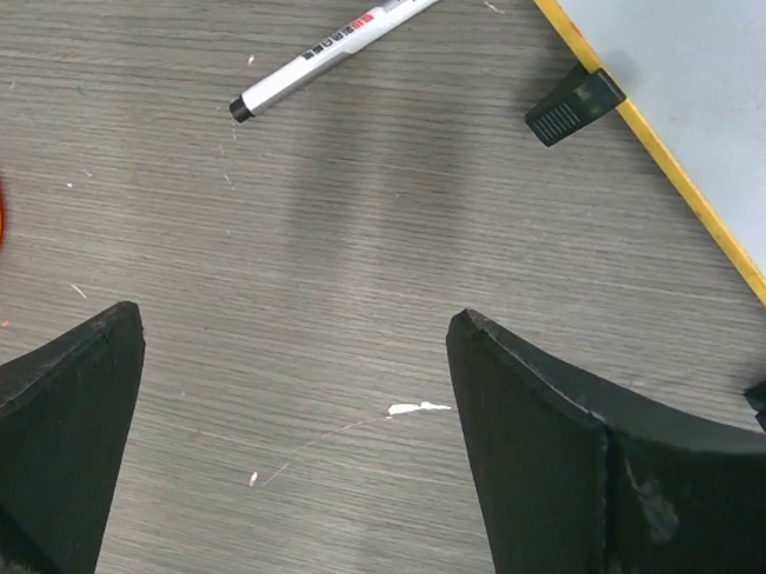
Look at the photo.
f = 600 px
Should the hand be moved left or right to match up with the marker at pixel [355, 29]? right
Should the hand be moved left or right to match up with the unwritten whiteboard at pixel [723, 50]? right
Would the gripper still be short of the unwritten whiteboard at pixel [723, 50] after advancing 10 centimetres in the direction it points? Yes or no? no
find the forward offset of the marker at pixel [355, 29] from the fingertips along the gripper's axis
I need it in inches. 5 inches
